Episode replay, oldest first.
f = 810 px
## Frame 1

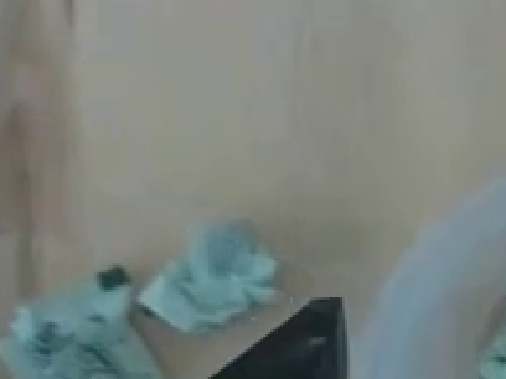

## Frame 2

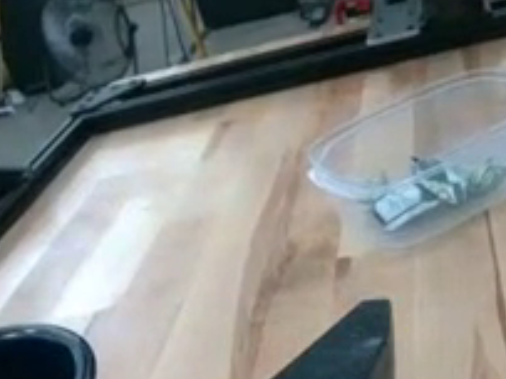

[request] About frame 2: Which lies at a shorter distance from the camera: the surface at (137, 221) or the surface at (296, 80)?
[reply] The surface at (137, 221).
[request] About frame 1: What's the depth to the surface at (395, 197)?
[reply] 7.8 inches.
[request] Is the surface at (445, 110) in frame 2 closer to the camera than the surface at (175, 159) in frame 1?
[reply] No.
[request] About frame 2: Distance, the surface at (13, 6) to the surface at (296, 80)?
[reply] 129.6 inches.
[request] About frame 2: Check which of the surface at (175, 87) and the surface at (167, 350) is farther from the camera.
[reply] The surface at (175, 87).
